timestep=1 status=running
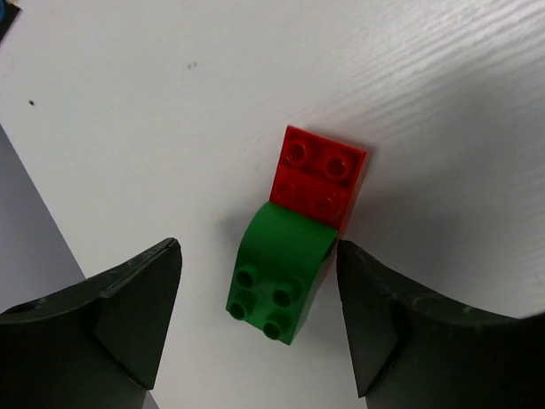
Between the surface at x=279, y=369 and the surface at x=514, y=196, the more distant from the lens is the surface at x=279, y=369.
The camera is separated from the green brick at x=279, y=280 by 131 millimeters.
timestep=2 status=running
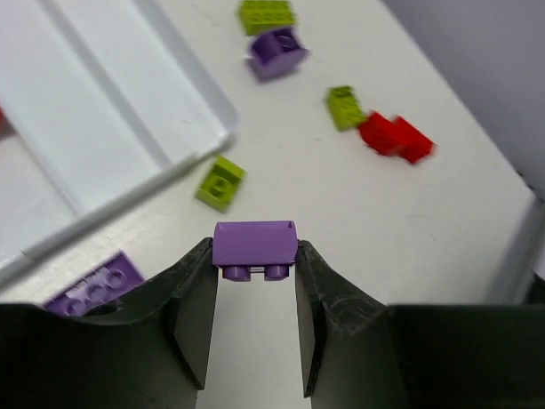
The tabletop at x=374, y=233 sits 399 millimeters from the camera.
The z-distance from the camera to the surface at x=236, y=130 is 326 millimeters.
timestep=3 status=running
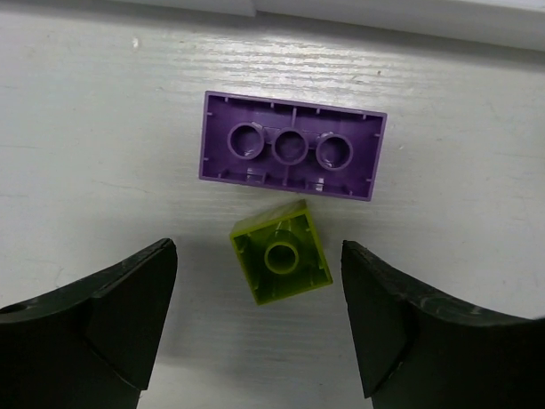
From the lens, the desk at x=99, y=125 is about 148 millimeters away.
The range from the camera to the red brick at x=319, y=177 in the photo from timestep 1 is 131 millimeters.
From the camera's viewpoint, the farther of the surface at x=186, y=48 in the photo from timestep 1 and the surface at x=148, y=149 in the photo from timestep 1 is the surface at x=148, y=149 in the photo from timestep 1.
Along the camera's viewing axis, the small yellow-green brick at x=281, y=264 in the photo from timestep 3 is 138 millimeters out.
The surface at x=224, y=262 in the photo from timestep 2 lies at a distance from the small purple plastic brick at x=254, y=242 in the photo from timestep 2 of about 13 millimeters.
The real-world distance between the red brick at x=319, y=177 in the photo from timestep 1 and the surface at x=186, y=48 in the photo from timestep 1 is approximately 91 millimeters.
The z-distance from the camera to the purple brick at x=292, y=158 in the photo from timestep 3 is 128 millimeters.
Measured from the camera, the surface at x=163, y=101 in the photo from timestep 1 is 177 millimeters away.
